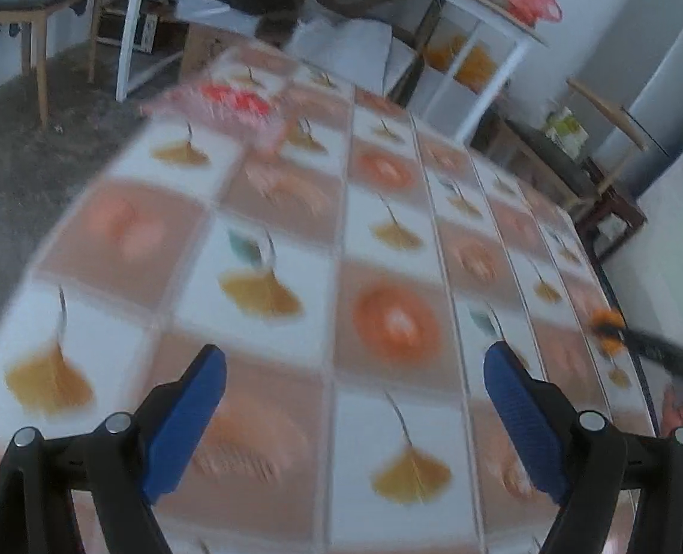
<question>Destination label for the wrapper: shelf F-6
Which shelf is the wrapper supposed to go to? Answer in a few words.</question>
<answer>Shelf F-6</answer>
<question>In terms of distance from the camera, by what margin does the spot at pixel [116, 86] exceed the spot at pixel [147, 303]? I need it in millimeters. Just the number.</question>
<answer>877</answer>
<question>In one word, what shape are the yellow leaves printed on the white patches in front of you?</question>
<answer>Fan</answer>
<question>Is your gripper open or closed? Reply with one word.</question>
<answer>Open</answer>
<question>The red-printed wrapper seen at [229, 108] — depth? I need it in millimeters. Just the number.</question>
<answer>289</answer>
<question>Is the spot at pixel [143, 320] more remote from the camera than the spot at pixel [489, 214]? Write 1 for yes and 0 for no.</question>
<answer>0</answer>
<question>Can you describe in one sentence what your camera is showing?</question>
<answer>A table with a checkered, leaf-patterned covering stretches away from my gripper, with a clear and red plastic wrapper near its far end and chairs around the room.</answer>
